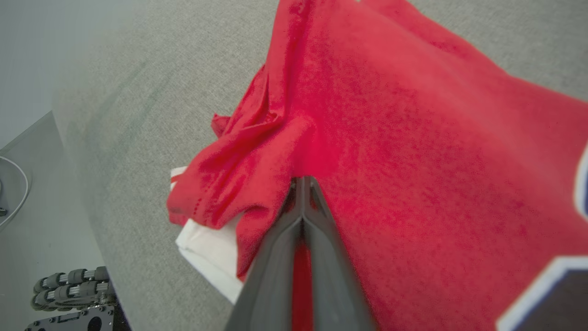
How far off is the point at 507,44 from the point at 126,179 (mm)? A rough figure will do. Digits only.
266
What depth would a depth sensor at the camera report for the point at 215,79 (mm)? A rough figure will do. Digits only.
178
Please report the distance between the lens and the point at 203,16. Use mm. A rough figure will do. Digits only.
229
